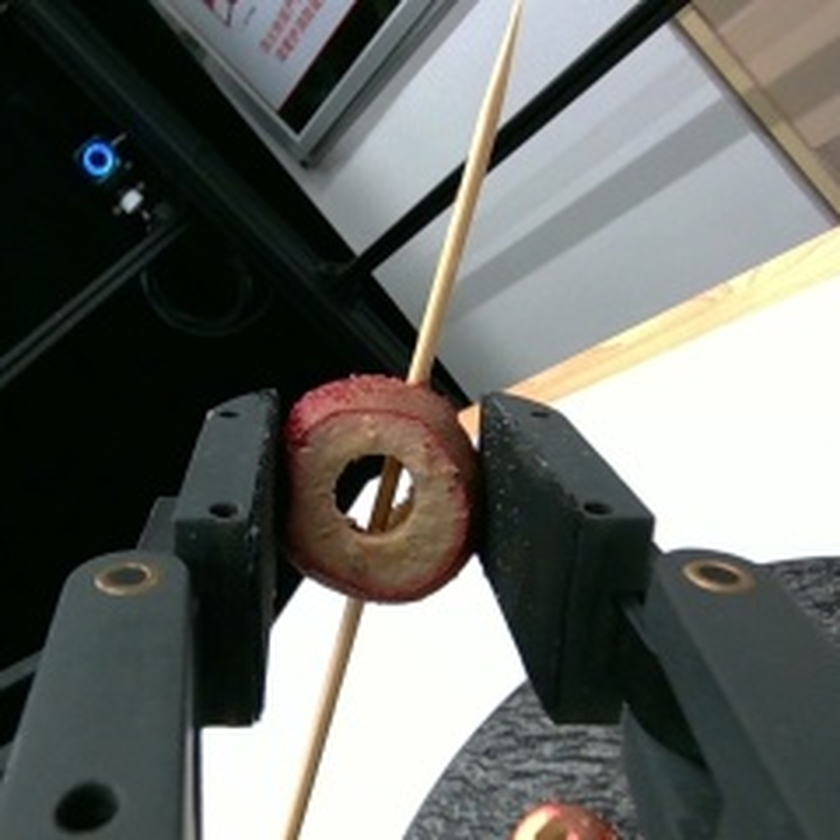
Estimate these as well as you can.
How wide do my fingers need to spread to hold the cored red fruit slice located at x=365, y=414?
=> Width-wise, the cored red fruit slice located at x=365, y=414 comes in at 2.6 cm.
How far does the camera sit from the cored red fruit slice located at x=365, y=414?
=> The estimated depth of the cored red fruit slice located at x=365, y=414 from the camera is 10.8 cm.
